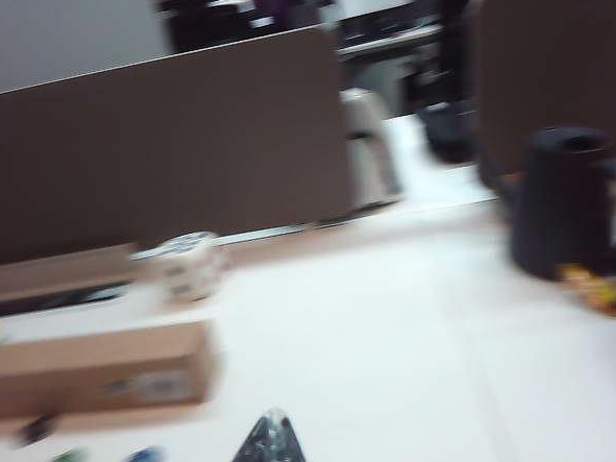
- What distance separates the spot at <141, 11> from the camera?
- The spot at <141, 11> is at a depth of 231.4 cm.
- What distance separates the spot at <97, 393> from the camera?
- The spot at <97, 393> is at a depth of 55.0 cm.
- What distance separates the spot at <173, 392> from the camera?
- The spot at <173, 392> is at a depth of 53.8 cm.
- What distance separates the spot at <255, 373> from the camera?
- The spot at <255, 373> is at a depth of 56.7 cm.
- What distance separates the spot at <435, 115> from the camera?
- The spot at <435, 115> is at a depth of 126.9 cm.
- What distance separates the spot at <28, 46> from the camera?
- The spot at <28, 46> is at a depth of 215.1 cm.
